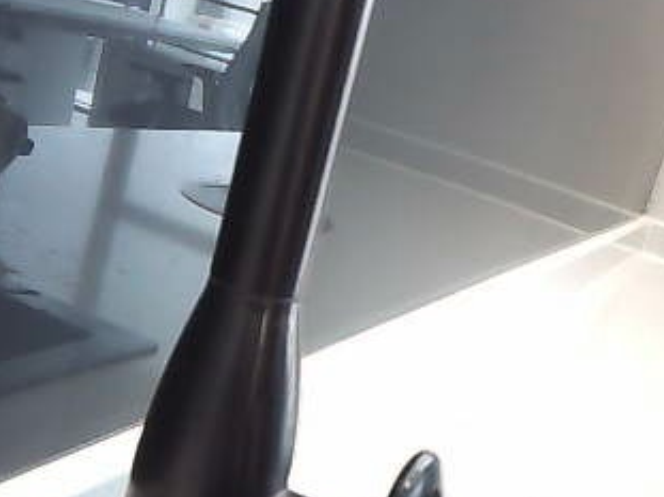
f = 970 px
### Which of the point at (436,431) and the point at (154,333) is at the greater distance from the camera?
the point at (436,431)

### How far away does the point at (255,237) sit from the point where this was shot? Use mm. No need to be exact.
236 mm

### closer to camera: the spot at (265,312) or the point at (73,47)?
the spot at (265,312)

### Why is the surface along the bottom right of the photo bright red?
That surface is not red; it is bright white.

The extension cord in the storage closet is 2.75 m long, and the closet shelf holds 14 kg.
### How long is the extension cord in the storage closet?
The extension cord is 2.75 m long.

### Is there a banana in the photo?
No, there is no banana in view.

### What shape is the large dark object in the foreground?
It is a long, slanted tube that flares out wider toward the bottom.

